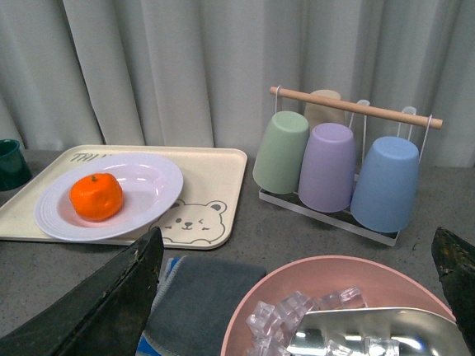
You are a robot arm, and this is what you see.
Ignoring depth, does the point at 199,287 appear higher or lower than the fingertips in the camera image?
lower

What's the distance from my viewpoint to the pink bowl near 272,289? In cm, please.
30.7 centimetres

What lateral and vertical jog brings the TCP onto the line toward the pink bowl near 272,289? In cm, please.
0.1 centimetres to the left, 18.7 centimetres down

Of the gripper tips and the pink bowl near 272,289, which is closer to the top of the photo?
the gripper tips

